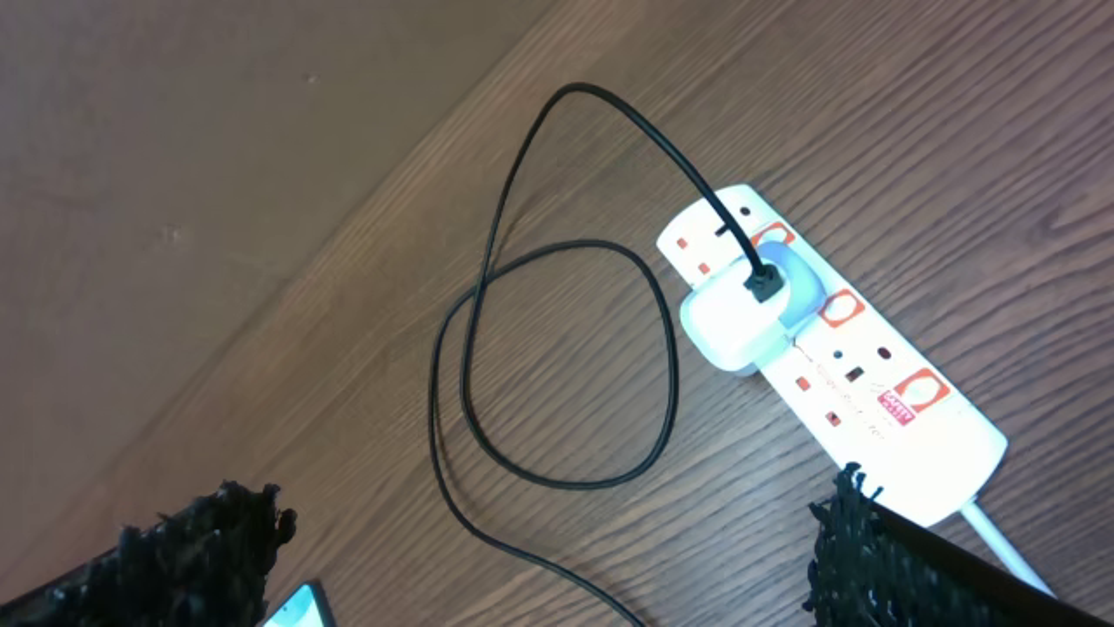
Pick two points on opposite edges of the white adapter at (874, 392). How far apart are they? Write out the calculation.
Real span ≈ 6.5 cm
Edges: (824, 445), (916, 350)
Span in pixels = √((916 - 824)² + (445 - 350)²) = 132 px
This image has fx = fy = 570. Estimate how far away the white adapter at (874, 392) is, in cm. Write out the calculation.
Distance = focal length · real span / span in pixels = 570 · 6.5 / 132 = 28.1 cm
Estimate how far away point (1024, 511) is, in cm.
25.5
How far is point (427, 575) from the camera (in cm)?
41.5
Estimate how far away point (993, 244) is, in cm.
28.4
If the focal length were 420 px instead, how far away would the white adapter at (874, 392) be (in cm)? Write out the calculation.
Distance = focal length · real span / span in pixels = 420 · 6.5 / 132 = 20.7 cm
